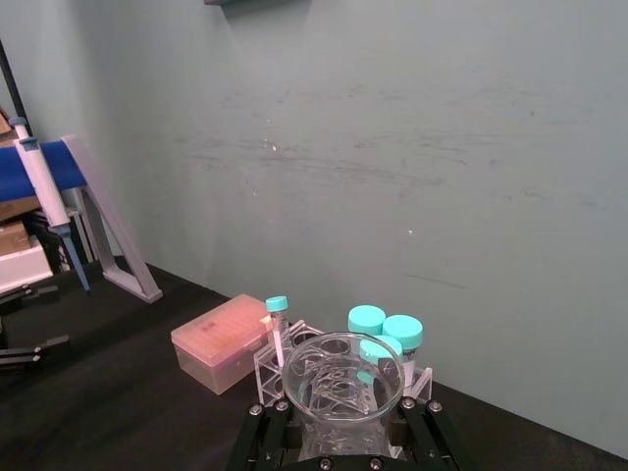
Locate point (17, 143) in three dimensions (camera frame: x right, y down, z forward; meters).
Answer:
(-0.385, -0.120, 0.498)

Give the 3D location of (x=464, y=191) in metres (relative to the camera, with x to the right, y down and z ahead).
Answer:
(0.245, -0.072, 0.625)

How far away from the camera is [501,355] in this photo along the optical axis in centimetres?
68.0

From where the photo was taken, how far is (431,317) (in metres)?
0.745

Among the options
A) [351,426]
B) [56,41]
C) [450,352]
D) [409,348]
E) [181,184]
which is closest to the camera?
[351,426]

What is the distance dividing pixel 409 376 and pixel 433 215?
39.4cm

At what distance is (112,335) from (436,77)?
0.623 meters

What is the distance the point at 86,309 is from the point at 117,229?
5.86 inches

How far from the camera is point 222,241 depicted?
1.104 m

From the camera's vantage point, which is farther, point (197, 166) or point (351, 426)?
point (197, 166)

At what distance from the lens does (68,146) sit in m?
0.557

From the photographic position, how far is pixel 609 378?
584 millimetres

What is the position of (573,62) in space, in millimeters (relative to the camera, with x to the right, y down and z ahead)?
(331, -221, 487)

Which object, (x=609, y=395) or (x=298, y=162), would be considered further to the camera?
(x=298, y=162)

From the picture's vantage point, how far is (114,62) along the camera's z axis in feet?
3.745

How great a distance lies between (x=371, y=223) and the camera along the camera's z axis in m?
0.759

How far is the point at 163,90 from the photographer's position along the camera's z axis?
1.038 meters

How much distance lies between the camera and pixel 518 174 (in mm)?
568

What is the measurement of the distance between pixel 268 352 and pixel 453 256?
0.411m

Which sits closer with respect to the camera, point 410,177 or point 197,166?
point 410,177

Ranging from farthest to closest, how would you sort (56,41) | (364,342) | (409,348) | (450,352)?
(56,41) > (450,352) > (409,348) > (364,342)

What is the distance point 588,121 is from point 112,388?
0.685 meters

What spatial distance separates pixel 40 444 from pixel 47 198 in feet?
1.006
